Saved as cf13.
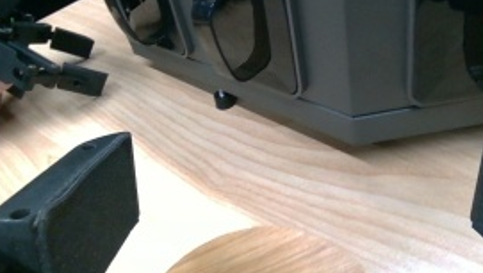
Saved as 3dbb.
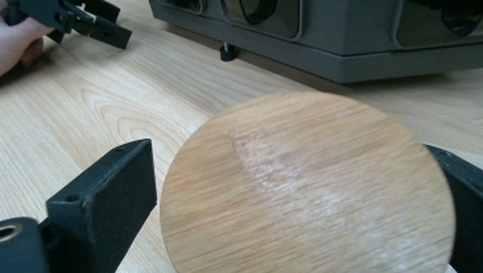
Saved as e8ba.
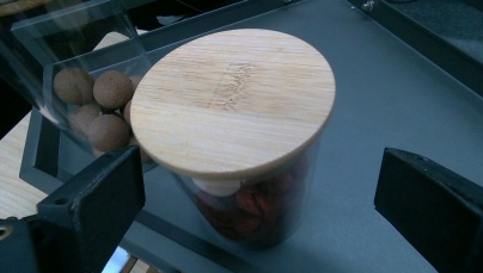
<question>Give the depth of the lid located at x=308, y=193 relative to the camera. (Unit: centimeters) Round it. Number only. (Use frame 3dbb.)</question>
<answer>7</answer>
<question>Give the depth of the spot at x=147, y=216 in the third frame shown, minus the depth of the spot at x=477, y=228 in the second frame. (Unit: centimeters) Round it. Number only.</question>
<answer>9</answer>
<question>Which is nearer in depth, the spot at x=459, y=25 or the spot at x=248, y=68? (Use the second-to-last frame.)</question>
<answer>spot at x=459, y=25</answer>
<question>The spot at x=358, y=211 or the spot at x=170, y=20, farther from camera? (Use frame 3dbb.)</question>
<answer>spot at x=170, y=20</answer>
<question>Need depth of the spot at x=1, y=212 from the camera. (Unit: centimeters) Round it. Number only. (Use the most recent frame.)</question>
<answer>31</answer>
